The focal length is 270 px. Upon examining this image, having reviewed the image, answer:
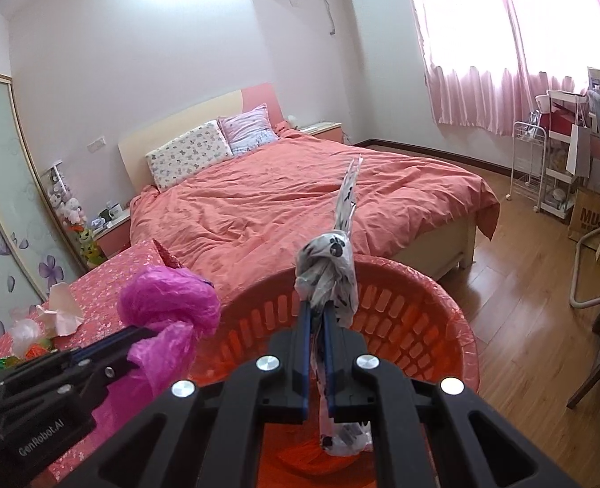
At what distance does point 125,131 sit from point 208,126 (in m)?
0.78

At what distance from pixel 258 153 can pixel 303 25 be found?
163.7cm

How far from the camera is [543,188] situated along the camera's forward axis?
1.20 m

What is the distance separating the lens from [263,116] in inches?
89.15

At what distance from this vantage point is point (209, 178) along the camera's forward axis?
72.22 inches

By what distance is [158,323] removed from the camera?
0.14m

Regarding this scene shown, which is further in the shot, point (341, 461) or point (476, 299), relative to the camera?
point (476, 299)

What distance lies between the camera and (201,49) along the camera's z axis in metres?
1.91

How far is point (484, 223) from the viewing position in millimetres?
1000

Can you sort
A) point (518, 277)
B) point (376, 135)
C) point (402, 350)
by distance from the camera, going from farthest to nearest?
1. point (376, 135)
2. point (518, 277)
3. point (402, 350)

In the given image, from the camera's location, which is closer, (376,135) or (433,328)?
(433,328)

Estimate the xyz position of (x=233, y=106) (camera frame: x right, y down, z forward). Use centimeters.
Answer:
(-61.2, -121.8, 218.1)

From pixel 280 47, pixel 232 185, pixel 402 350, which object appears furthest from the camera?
pixel 280 47

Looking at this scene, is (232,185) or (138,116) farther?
(138,116)

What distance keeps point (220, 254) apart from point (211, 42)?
2224 mm

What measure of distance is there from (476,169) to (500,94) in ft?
2.45

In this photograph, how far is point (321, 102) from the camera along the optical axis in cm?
265.9

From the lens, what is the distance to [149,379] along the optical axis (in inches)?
4.02

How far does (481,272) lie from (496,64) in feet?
5.23

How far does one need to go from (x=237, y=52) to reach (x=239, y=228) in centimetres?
204.6

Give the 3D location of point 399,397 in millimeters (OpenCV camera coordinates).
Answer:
(26, 41, 61)

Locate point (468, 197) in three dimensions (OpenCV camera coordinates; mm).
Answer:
(624, -174, 871)

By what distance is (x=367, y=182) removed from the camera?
1062 millimetres
